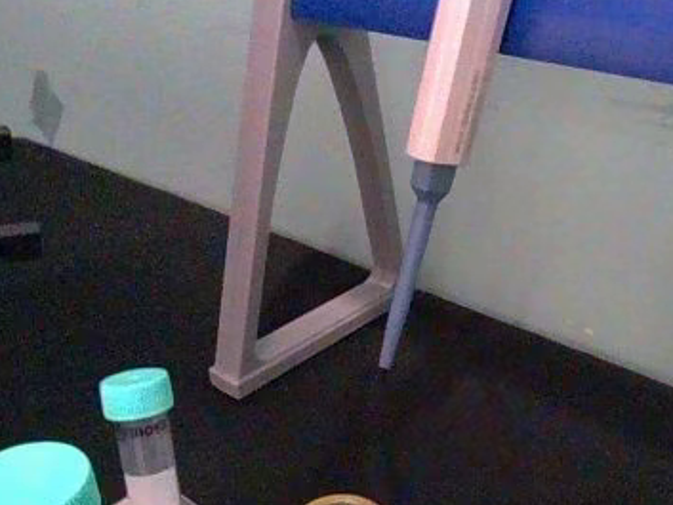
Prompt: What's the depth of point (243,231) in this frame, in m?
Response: About 0.416 m

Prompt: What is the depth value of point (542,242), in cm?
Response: About 47.1 cm

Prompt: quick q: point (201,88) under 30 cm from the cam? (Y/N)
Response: N

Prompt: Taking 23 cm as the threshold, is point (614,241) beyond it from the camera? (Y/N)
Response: Y

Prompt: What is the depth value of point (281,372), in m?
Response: About 0.458 m

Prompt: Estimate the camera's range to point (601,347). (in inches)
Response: About 18.4 in

